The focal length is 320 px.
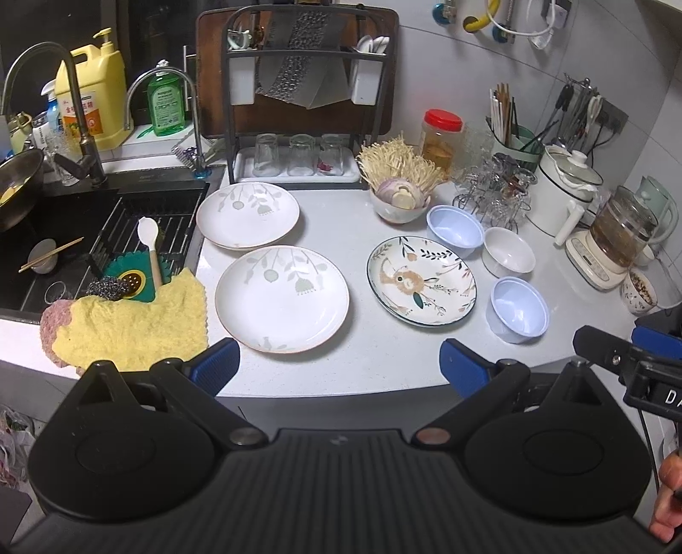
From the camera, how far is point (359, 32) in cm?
45.9

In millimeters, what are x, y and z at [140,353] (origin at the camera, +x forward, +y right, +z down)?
(358, -269, 115)

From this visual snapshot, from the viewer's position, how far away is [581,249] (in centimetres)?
60.7

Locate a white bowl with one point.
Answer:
(508, 257)

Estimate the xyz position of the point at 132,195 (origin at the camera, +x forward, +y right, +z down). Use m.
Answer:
(0.601, -0.471, -0.164)

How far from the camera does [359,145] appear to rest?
2.191 feet

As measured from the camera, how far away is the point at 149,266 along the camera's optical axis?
1.823 feet

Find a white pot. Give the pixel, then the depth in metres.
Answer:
(563,192), 0.588 metres

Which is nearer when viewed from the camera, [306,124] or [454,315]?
[454,315]

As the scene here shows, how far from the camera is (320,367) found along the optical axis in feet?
1.307

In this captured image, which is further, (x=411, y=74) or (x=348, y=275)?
(x=411, y=74)

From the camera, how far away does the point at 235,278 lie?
17.64 inches

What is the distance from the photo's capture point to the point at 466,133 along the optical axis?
2.222ft

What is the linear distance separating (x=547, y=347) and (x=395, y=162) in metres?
0.434

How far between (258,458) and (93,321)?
466 mm

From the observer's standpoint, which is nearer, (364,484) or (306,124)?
(364,484)

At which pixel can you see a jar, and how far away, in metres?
(441, 134), 0.659 metres

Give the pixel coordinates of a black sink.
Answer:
[64,239]

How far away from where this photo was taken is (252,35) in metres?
0.405

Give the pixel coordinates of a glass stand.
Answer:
[495, 192]

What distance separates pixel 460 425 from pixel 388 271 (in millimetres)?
454

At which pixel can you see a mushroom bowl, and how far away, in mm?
[399, 200], 537 mm

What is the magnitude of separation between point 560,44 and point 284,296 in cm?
92.0
